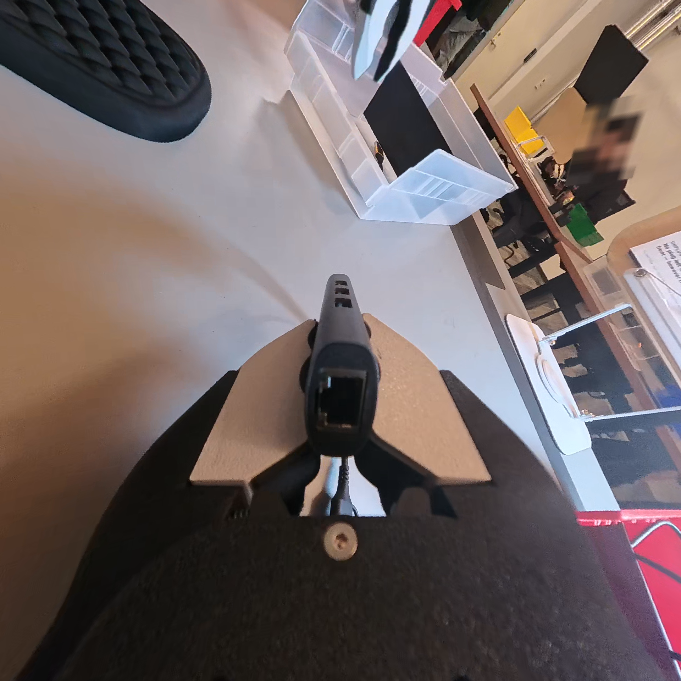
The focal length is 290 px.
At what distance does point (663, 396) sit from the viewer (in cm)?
126.1

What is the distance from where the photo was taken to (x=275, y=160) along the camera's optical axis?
0.27 metres

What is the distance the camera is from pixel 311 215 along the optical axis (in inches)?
10.65

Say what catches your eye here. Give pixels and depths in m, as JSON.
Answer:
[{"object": "white table", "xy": [184, 258], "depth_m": 0.176}, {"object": "black hub", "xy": [341, 353], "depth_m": 0.058}, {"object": "bin", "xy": [424, 191], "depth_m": 0.313}]

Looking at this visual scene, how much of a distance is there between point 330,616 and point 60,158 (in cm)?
23.5

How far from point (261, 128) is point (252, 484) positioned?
1.060 feet

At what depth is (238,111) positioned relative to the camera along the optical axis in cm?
26.3

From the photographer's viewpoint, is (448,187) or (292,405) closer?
(292,405)

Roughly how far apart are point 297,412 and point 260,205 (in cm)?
20.9

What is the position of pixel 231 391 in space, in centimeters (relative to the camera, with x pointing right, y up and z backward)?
(-3.3, -1.5, -8.6)

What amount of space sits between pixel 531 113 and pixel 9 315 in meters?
6.10

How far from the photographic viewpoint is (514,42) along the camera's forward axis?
4019 mm

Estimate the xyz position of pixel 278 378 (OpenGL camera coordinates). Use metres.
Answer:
(-0.020, -0.012, -0.091)

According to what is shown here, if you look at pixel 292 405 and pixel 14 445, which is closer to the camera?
pixel 292 405

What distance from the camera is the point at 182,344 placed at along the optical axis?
155 millimetres

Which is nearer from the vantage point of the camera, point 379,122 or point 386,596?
point 386,596

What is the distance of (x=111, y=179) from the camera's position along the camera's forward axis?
6.60 inches

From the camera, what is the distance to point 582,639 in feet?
0.13
